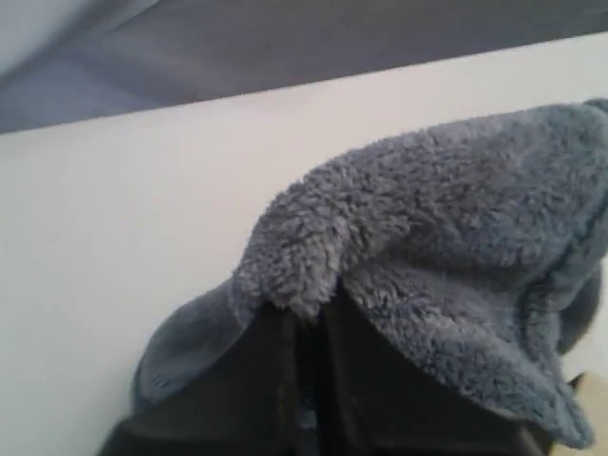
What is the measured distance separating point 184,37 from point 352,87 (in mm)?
549

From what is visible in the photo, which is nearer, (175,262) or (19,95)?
(175,262)

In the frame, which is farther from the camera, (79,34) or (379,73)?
(79,34)

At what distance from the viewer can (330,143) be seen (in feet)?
1.248

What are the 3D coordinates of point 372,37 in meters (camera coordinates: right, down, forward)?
(0.129, -0.311, 0.861)

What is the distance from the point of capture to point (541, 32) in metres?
0.850

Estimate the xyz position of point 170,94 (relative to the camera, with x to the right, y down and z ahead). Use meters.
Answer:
(-0.265, -0.227, 0.945)

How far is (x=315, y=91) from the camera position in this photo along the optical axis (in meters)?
0.416

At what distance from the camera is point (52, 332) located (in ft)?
1.112

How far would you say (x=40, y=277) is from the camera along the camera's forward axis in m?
0.366

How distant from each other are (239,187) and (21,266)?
184mm

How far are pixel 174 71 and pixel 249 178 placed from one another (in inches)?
24.23

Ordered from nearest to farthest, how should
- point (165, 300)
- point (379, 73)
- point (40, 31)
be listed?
point (165, 300) < point (379, 73) < point (40, 31)

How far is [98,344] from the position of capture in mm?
327

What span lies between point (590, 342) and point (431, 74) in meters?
0.238

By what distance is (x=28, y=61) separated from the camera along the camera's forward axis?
851 mm

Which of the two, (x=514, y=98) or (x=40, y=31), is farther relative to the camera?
(x=40, y=31)

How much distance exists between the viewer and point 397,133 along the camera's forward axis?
37.3 centimetres

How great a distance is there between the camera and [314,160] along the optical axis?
0.374m

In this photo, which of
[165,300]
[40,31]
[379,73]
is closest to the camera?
[165,300]

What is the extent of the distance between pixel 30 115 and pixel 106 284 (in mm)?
749

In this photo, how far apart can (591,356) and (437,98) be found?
21.7 cm

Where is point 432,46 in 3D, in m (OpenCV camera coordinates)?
(0.242, -0.299, 0.873)
